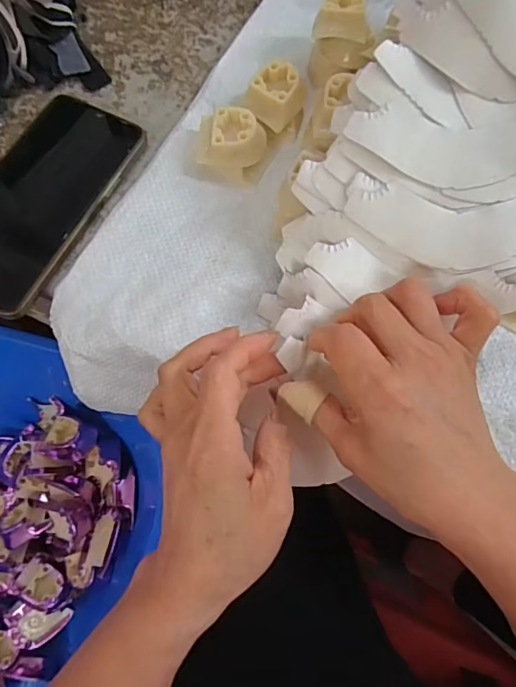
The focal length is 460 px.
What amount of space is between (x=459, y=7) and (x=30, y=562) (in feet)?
1.730

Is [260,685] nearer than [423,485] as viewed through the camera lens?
No

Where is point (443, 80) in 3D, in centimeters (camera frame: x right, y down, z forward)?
(9.9, -14.1, 24.8)

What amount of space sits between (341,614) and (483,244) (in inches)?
13.46

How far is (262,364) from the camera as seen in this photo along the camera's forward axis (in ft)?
0.818

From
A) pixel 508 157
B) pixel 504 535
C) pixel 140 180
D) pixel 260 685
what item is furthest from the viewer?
pixel 260 685

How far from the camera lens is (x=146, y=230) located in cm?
31.5

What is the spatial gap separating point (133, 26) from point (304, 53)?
0.466 ft

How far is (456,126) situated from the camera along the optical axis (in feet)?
0.810

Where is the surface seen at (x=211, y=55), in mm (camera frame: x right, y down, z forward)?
(-37, -231, 372)

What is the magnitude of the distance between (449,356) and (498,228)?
0.078 metres

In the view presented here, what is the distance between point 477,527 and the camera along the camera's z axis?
0.202 m

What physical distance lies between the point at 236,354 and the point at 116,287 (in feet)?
0.393

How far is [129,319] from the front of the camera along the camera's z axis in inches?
11.50

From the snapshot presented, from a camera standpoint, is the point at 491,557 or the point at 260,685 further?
the point at 260,685

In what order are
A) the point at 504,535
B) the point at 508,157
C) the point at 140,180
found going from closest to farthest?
the point at 504,535
the point at 508,157
the point at 140,180

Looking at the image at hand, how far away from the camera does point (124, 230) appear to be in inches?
12.26

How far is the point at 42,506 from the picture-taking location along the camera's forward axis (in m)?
0.422

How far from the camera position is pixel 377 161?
25.4 centimetres

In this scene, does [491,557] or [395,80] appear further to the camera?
[395,80]

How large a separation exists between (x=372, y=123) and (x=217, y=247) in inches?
4.80

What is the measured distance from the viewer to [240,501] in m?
0.209

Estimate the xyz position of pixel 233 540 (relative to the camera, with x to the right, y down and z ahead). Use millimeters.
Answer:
(-11, 89, 210)
